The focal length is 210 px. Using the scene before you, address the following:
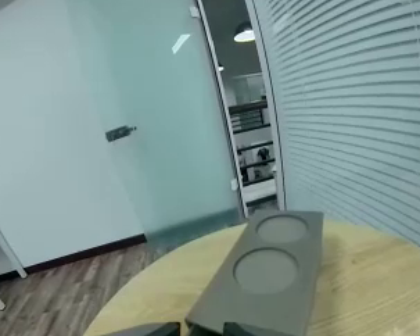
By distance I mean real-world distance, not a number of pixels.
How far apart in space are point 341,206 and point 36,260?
103.51 inches

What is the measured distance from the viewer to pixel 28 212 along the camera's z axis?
155.5 centimetres

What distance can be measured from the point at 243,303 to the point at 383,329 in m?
0.177

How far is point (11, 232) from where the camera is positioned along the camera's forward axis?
1.559m

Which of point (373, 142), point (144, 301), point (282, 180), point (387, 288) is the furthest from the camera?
point (282, 180)

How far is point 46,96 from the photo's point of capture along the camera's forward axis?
1.394 meters

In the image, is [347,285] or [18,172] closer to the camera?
[347,285]

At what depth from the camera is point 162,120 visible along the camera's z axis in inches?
62.22

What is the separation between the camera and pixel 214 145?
5.598ft

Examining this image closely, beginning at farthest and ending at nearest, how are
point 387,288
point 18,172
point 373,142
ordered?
point 18,172
point 373,142
point 387,288

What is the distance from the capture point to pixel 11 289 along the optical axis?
143.8 centimetres

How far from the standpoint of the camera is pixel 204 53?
60.62 inches

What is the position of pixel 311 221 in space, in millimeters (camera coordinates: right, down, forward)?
(156, 76, 297)

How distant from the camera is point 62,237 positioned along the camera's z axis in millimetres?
1671

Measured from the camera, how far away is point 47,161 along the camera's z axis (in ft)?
4.922

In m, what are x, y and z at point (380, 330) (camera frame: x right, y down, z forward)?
(0.203, 0.171, 0.153)

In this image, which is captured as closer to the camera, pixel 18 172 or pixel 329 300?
pixel 329 300

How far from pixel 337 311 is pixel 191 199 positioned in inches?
63.29

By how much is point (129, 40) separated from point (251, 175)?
162.5 centimetres

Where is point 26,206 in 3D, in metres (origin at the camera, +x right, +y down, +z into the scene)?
(-1.695, 0.260, 1.541)

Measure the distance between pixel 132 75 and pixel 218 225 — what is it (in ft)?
4.676

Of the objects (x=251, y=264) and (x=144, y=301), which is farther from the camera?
(x=144, y=301)

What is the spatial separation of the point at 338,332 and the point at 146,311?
0.274m
